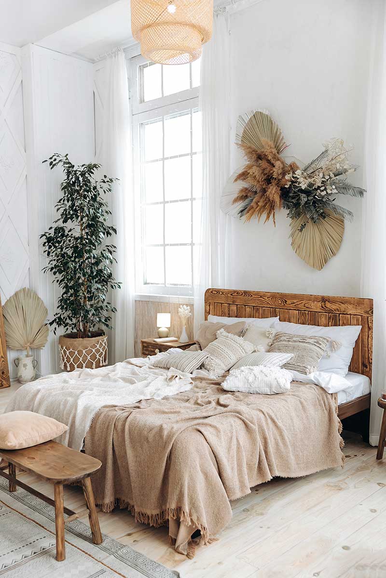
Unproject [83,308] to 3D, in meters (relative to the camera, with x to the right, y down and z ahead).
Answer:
(-1.08, 0.20, 5.23)

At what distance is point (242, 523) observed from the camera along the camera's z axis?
8.59ft

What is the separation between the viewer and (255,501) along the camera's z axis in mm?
2855

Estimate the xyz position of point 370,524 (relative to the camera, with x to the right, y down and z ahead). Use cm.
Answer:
(87, 116, 260)

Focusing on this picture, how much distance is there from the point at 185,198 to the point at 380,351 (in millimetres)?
2428

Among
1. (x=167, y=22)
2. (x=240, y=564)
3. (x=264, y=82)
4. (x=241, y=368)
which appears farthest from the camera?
(x=264, y=82)

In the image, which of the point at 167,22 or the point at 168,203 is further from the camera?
the point at 168,203

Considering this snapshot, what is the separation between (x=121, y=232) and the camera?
18.3 ft

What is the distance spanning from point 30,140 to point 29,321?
1.87m

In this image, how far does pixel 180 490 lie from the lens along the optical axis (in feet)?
7.70

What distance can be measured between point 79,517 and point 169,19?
256cm

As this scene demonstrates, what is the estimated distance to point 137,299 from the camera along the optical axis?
557 centimetres

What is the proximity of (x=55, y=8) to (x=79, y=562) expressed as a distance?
178 inches

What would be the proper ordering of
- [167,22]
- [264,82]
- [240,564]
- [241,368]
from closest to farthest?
[240,564] < [167,22] < [241,368] < [264,82]

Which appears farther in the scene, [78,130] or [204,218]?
[78,130]

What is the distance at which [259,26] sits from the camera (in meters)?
4.40

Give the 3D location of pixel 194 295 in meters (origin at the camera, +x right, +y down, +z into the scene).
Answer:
(0.02, 0.06, 4.87)

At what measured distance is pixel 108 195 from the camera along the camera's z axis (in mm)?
5762

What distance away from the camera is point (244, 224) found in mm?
4582

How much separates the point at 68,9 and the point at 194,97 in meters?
1.36

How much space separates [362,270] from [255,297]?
3.11ft

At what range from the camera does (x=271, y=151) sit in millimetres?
4168

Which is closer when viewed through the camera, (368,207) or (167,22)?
(167,22)
